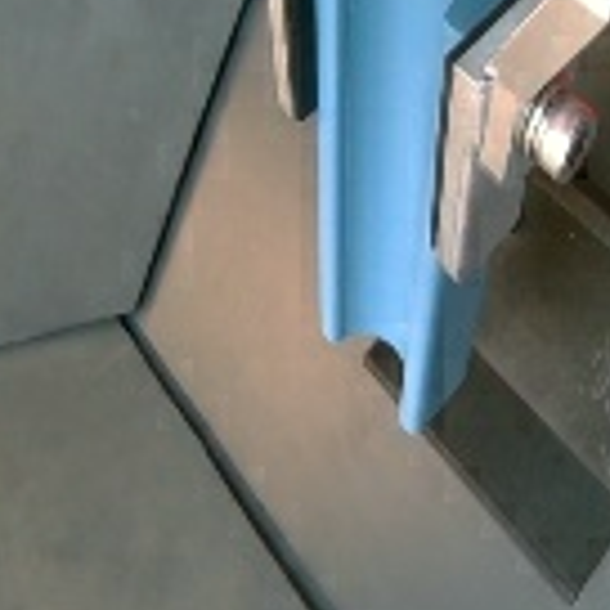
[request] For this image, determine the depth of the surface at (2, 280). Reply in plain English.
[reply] Relative to the camera, the surface at (2, 280) sits at a depth of 18.5 inches.
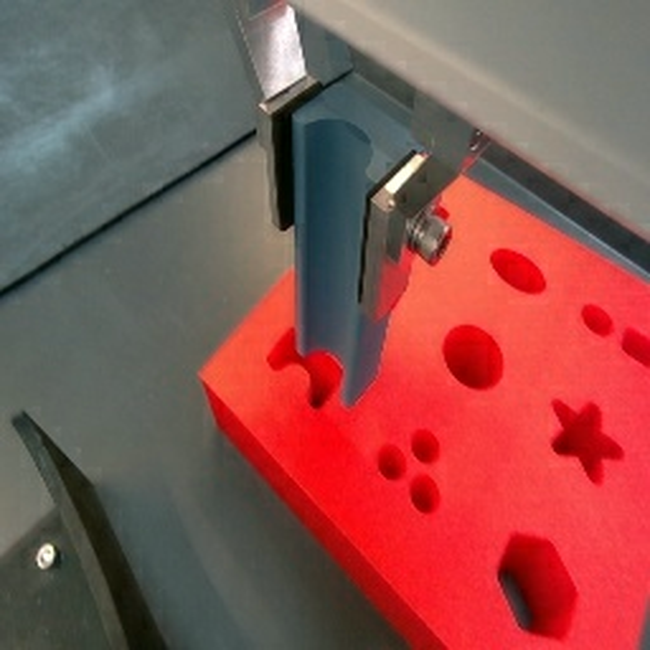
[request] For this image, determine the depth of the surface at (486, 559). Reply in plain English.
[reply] Relative to the camera, the surface at (486, 559) sits at a depth of 7.4 inches.
